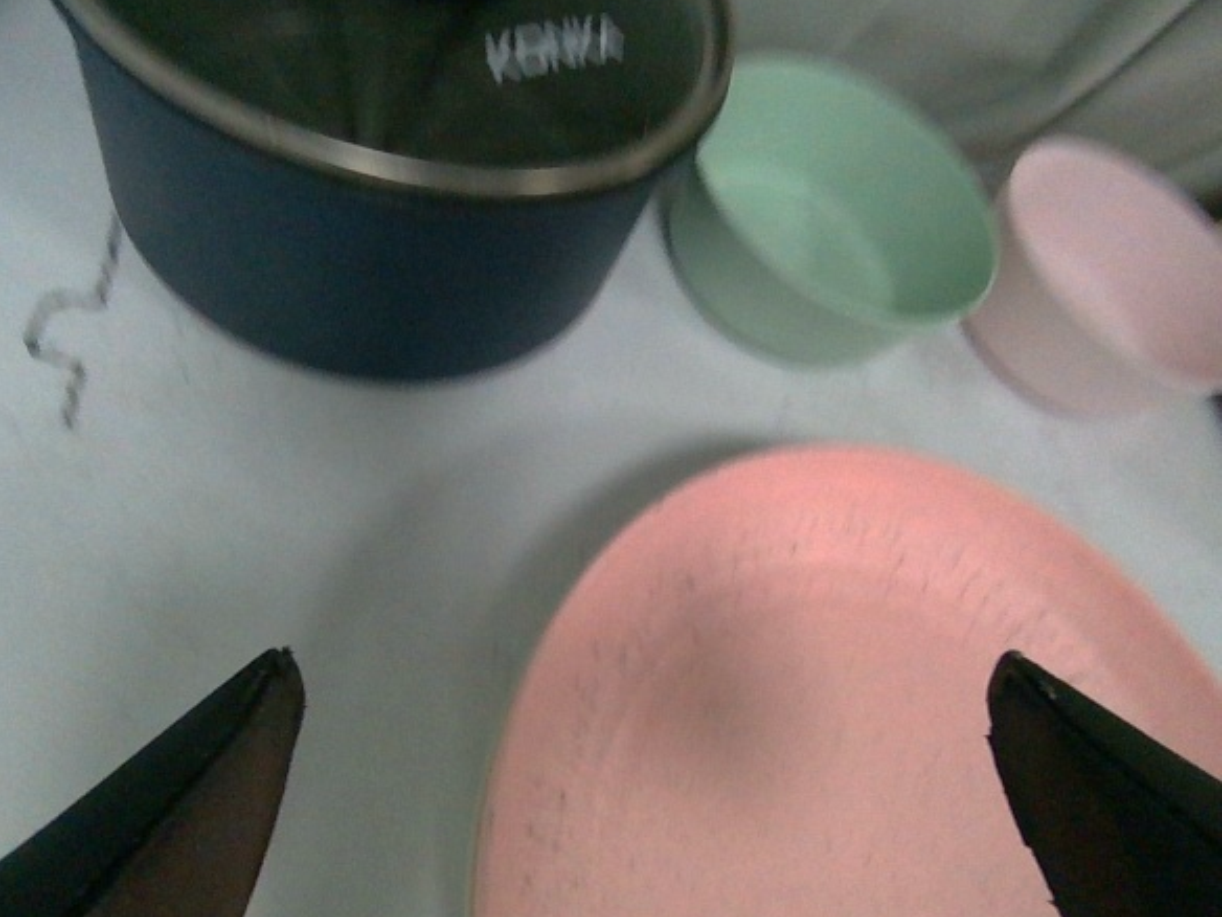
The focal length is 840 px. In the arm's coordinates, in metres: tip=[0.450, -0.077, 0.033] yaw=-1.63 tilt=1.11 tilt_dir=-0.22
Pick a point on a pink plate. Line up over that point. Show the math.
Pink plate: at (745, 777)
Going straight down, the gripper lands at: (433, 818)
Offset right in the image ≈ 0.077 m
Offset up in the image ≈ 0.014 m
Image right, in the arm's axes = (cos(yaw), sin(yaw)) = (cos(-1.63), sin(-1.63)) = (-0.059, -0.998)
Image up, in the arm's axes = (-sin(yaw), cos(yaw)) = (0.998, -0.059)
Move = offset right · image right + offset up · image up = 0.077 · (-0.059, -0.998) + 0.014 · (0.998, -0.059) = (0.009, -0.078) m
Target = tip + move = (0.450, -0.077) + (0.009, -0.078) = (0.459, -0.155) m
Distance to move = √(0.009² + (-0.078)²) = 0.079 m
Lined up already (within 0.02 m)? 0.079 ≥ 0.02, so no
